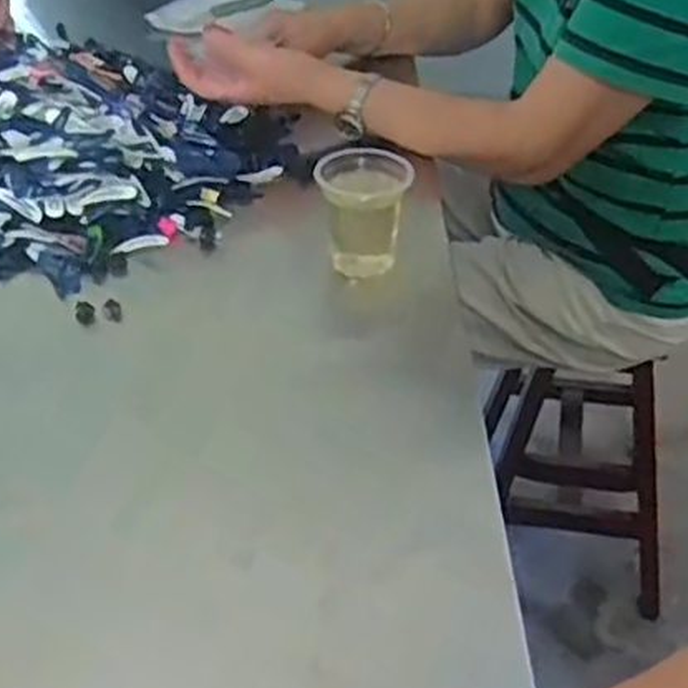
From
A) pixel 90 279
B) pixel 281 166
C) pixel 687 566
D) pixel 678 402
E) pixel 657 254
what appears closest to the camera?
pixel 90 279

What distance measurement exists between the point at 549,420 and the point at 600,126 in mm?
963

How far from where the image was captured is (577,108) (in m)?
0.813

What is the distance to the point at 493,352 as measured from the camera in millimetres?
1075

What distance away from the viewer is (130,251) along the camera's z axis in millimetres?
739

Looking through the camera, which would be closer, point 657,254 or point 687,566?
point 657,254

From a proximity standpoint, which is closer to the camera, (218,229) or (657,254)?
(218,229)

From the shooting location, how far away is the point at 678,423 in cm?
189.4

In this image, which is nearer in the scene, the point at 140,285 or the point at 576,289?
the point at 140,285

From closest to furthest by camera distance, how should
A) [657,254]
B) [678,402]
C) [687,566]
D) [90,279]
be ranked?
[90,279] < [657,254] < [687,566] < [678,402]

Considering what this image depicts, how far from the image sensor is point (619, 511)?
141.5 cm

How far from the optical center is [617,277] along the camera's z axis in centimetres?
100.4

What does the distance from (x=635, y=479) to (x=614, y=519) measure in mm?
96

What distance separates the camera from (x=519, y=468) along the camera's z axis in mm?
1401

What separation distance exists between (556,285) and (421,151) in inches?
9.36

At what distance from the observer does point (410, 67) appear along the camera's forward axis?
1.079m

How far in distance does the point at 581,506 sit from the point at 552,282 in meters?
0.531

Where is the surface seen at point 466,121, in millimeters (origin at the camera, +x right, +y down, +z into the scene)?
(112, -203, 851)

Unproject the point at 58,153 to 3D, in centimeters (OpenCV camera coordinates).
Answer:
(-22.5, -15.1, 73.9)

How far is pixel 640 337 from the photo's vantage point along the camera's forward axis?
3.429 ft

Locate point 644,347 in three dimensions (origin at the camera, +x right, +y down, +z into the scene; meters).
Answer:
(0.340, 0.004, 1.063)

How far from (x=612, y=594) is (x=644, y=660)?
0.173 meters

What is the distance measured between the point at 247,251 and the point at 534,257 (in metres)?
0.430
